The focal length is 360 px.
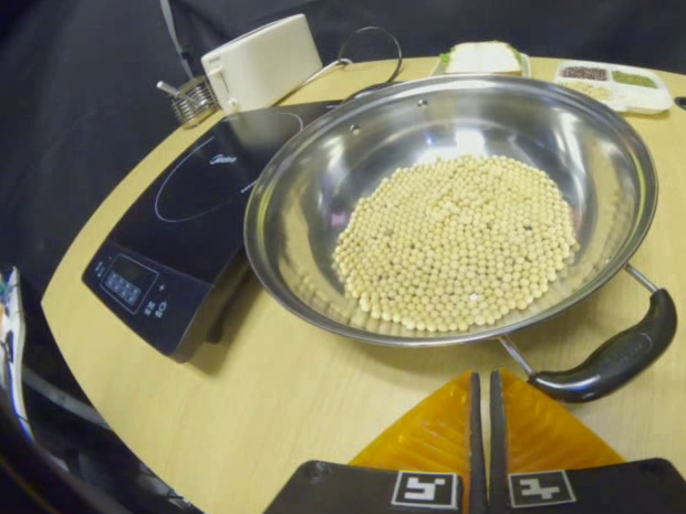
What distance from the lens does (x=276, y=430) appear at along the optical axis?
0.222 m

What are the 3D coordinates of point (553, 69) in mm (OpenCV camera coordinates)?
(295, -336, 402)

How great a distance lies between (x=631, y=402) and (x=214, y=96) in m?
0.880

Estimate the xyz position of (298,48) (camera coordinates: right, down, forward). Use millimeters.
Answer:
(-130, -442, 583)

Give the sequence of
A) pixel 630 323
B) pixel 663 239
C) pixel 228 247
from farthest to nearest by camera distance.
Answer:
pixel 228 247 > pixel 663 239 > pixel 630 323

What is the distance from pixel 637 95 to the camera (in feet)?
0.924

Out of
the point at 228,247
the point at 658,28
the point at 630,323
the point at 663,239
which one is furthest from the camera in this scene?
the point at 658,28

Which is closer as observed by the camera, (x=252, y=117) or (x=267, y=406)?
(x=267, y=406)

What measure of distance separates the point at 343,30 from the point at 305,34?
139 millimetres

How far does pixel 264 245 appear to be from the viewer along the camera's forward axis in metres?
0.241

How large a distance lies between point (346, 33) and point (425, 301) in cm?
75.9

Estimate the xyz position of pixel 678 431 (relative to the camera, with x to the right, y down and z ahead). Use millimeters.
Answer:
(168, 121, 107)

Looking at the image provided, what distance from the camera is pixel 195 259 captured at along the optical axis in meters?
0.287

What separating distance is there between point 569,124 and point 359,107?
18.8cm

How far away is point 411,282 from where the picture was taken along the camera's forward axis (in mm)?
232

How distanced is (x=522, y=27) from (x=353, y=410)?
74.5 centimetres

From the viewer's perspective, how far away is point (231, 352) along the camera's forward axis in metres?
0.280

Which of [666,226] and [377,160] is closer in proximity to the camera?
[666,226]

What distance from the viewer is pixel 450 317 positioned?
0.669 ft

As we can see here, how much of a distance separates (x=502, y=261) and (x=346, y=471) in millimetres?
185

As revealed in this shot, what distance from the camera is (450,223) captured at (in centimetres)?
25.0

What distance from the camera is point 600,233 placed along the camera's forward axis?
17.9 cm

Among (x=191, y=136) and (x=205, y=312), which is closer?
(x=205, y=312)
